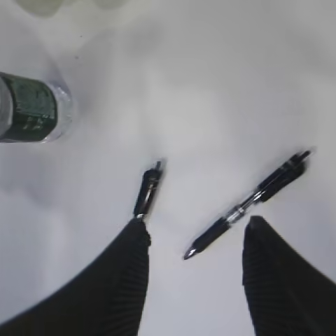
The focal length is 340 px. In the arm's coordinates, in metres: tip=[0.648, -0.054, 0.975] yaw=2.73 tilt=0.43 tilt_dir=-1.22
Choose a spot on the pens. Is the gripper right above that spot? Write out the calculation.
Pens: at (147, 190)
Where the gripper would land: (254, 159)
Gap right in the image ≈ -0.096 m
Gap up in the image ≈ -0.029 m
Image right, in the arm's axes = (cos(yaw), sin(yaw)) = (cos(2.73), sin(2.73)) = (-0.916, 0.400)
Image up, in the arm's axes = (-sin(yaw), cos(yaw)) = (-0.400, -0.916)
Move = gap right × image right + gap up × image up = -0.096 × (-0.916, 0.400) + (-0.029) × (-0.400, -0.916) = (0.100, -0.012) m
Goal = tip + move = (0.648, -0.054) + (0.100, -0.012) = (0.748, -0.066) m
Length of the move = √(0.100² + (-0.012)²) = 0.101 m
Lined up (within 0.02 m)? 0.101 ≥ 0.02, so no
